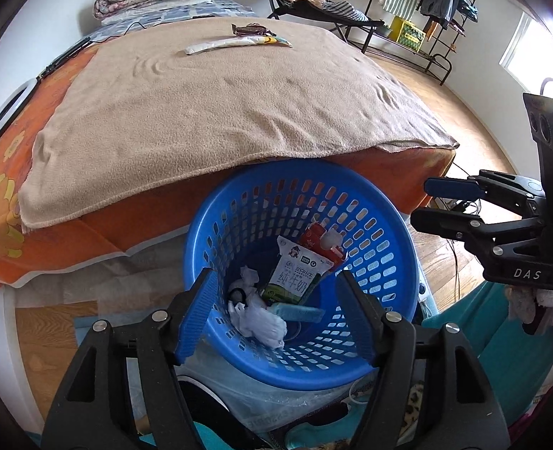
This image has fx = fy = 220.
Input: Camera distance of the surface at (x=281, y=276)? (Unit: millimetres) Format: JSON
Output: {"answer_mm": 355}
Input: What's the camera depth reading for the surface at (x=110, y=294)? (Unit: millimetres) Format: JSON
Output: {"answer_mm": 346}
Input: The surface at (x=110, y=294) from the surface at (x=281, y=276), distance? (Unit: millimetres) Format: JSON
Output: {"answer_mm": 361}
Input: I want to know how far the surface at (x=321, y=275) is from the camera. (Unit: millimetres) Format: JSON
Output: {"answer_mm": 334}
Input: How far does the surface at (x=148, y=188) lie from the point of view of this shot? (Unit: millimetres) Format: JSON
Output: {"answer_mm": 149}
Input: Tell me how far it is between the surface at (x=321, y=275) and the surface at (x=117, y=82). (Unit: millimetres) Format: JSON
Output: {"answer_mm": 422}
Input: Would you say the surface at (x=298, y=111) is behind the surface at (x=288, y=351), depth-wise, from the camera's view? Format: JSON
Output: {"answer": false}
